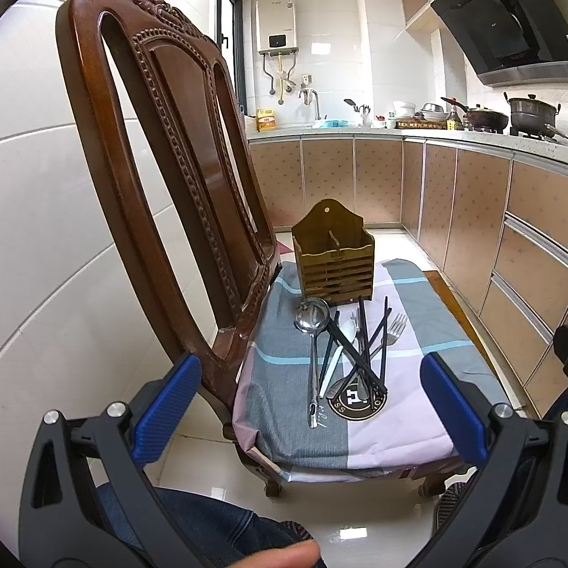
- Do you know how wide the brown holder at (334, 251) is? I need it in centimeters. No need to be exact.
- 14 centimeters
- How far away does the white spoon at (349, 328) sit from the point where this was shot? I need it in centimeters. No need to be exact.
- 47 centimeters
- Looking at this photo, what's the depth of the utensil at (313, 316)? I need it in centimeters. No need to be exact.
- 48 centimeters
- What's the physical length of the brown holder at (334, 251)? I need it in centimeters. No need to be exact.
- 20 centimeters
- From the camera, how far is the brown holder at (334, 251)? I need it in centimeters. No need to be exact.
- 46 centimeters
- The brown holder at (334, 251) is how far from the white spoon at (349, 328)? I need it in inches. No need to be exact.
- 5 inches
